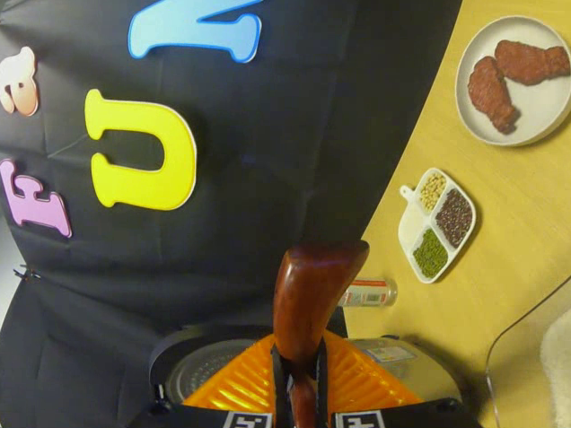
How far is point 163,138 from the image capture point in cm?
59.1

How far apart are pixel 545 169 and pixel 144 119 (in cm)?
71.6

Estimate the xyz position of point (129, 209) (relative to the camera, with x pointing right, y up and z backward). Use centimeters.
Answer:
(-43.1, 1.3, -71.6)

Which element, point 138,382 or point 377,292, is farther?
point 138,382

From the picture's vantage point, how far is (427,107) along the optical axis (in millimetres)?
474

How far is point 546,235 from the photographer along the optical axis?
0.675 ft

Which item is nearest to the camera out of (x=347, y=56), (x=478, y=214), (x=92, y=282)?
(x=478, y=214)

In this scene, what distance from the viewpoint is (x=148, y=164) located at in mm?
644

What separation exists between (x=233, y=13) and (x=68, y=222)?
845 mm

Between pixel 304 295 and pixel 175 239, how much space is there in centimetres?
73.6

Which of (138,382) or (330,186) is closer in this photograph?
(330,186)

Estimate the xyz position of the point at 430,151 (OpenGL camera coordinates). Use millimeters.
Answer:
(258, 128, -459)

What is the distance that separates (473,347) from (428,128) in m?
0.424

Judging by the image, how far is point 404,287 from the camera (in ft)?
1.566

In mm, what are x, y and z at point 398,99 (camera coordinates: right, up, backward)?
(226, 265, -512)

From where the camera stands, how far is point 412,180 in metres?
0.515

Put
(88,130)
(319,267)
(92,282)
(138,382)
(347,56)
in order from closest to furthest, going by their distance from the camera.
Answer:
(319,267) → (347,56) → (88,130) → (138,382) → (92,282)

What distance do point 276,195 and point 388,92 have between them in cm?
36.1

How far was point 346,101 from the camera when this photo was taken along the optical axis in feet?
1.730

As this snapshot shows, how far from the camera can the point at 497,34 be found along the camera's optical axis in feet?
0.760

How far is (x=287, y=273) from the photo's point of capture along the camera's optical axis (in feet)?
0.311

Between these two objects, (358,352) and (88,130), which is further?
(88,130)

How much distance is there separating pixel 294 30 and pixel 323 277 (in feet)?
1.770
